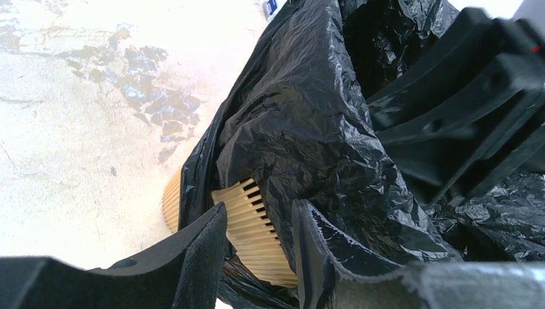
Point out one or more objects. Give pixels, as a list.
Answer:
- bag film (306,127)

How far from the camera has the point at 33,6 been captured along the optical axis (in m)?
0.345

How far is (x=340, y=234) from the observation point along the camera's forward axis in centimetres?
10.3

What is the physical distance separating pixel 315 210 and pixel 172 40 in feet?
1.341

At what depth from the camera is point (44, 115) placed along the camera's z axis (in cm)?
31.3

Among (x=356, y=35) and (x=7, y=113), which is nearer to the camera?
(x=356, y=35)

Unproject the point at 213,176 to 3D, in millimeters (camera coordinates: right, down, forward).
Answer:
(-36, 13, 178)

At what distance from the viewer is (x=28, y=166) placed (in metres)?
0.290

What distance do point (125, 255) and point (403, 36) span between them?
353mm

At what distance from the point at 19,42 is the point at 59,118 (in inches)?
3.73

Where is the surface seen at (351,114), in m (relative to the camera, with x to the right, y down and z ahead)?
(0.031, -0.015, 0.112)

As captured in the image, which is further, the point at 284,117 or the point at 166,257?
the point at 284,117

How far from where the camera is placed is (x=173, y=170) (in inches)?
14.77

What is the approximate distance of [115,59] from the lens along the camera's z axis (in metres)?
0.380

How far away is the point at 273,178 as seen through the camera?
0.475ft

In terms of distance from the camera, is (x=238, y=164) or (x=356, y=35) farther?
(x=356, y=35)

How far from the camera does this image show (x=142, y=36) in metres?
0.414

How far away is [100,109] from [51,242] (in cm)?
15.4
